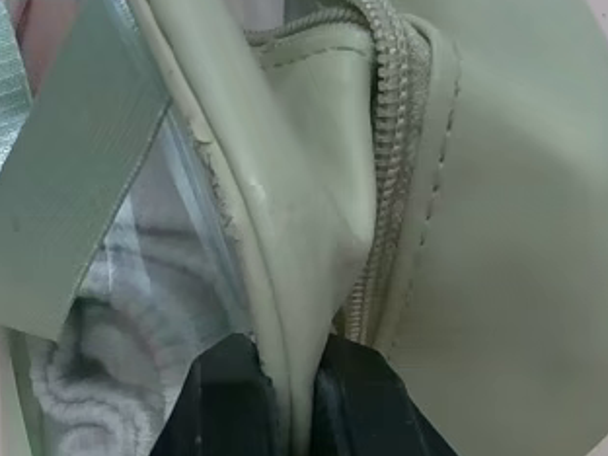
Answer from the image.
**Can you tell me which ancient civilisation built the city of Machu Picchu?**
The Inca

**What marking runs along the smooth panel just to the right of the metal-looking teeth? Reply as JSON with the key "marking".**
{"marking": "a line of stitching"}

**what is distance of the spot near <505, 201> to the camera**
104 millimeters

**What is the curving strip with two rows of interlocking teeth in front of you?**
It is a zipper.

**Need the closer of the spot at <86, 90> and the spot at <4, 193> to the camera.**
the spot at <86, 90>

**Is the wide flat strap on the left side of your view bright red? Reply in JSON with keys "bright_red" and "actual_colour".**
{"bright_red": false, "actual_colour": "grey-green"}

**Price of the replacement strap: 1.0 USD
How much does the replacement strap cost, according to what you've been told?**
The replacement strap costs 1.0 USD.

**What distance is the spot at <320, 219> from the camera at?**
84 millimeters

